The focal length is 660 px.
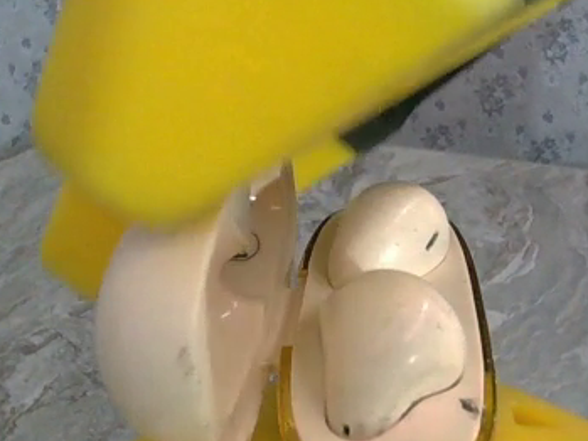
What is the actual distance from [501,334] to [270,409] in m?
0.391

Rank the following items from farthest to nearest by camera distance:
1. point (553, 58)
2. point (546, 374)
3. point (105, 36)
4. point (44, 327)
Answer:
point (553, 58)
point (44, 327)
point (546, 374)
point (105, 36)

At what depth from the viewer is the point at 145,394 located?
2.30 inches

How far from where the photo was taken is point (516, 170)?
0.605 metres

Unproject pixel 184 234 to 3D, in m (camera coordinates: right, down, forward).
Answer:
(-0.010, 0.001, 0.061)

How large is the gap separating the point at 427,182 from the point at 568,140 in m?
0.187

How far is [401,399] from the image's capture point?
0.062 m

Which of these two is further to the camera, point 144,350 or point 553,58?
point 553,58

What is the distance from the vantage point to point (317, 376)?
0.069 metres

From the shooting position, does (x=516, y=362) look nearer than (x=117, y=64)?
No

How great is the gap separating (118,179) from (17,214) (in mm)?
589

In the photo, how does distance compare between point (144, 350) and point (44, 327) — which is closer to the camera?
point (144, 350)

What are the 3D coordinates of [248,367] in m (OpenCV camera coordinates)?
(-0.004, 0.015, 0.069)

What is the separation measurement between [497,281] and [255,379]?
43.8 centimetres

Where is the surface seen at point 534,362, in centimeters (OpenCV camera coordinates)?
(15.4, 9.1, 41.2)

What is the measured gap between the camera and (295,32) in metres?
0.049

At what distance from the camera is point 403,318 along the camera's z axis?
0.065 metres

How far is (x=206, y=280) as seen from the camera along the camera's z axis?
59mm

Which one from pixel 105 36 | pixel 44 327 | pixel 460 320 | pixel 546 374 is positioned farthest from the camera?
pixel 44 327

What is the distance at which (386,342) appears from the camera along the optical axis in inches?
2.52

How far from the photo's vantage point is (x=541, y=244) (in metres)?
0.509

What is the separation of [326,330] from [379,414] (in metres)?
0.011

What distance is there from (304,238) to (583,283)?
21.7cm
